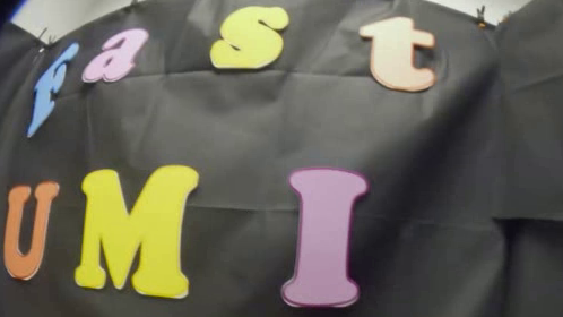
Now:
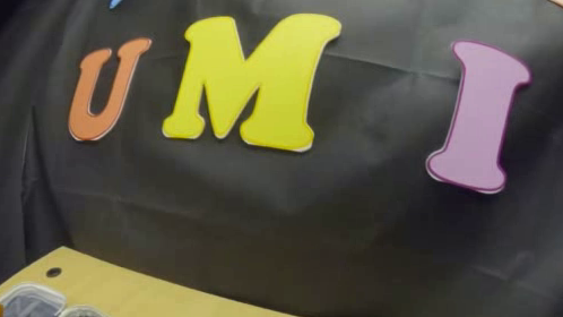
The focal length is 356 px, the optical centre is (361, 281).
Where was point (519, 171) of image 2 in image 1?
[373, 276]
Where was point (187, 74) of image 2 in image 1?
[86, 227]
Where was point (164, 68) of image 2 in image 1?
[70, 218]
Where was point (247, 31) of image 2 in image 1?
[127, 184]
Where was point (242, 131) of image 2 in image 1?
[134, 282]
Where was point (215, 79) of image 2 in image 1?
[108, 234]
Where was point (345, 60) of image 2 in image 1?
[204, 209]
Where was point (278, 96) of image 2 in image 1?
[157, 250]
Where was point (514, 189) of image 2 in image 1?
[372, 294]
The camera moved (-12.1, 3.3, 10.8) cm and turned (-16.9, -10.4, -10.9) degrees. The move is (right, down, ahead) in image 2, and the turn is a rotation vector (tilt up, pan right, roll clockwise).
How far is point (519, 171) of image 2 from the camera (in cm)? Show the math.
Same point in image 1: (373, 276)
Lens distortion: too large to triangulate
Depth: about 59.6 cm
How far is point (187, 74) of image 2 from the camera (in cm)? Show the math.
Same point in image 1: (86, 227)
Lens distortion: too large to triangulate
Depth: about 53.5 cm
